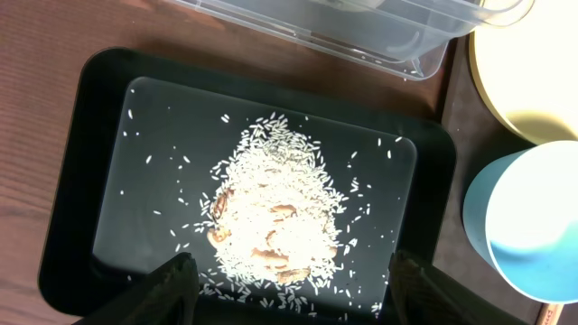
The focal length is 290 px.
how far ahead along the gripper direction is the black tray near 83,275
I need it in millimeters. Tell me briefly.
Approx. 95 millimetres.
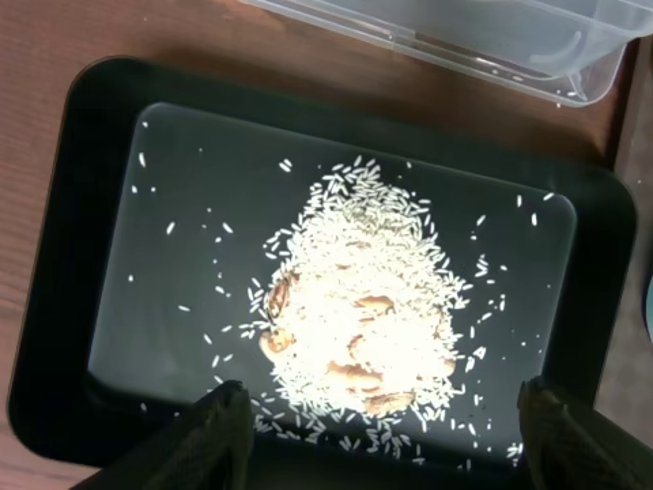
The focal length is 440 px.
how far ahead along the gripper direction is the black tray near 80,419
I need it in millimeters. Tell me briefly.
Approx. 93 millimetres.
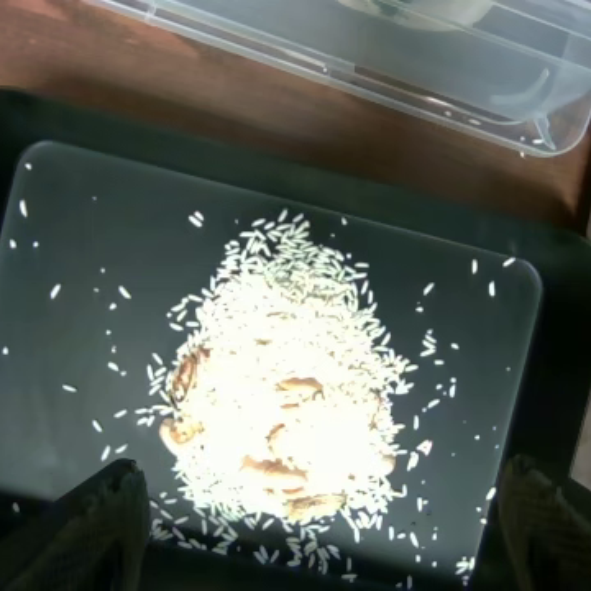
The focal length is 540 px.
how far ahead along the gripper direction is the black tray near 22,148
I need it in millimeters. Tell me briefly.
Approx. 164 millimetres.
